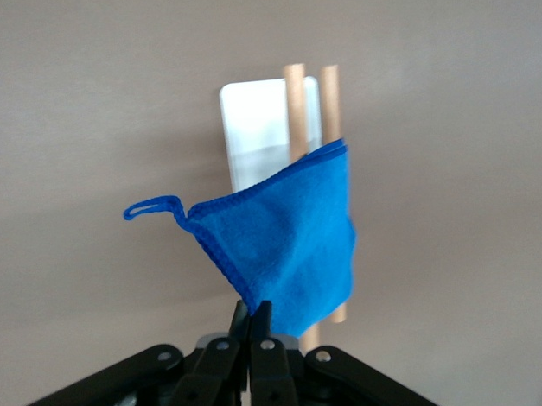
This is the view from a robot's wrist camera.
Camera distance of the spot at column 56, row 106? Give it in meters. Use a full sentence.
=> The camera depth at the spot at column 56, row 106 is 0.318 meters.
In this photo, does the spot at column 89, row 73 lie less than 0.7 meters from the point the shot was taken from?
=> Yes
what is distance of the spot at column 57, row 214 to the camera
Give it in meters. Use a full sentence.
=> The range from the camera to the spot at column 57, row 214 is 0.336 meters.
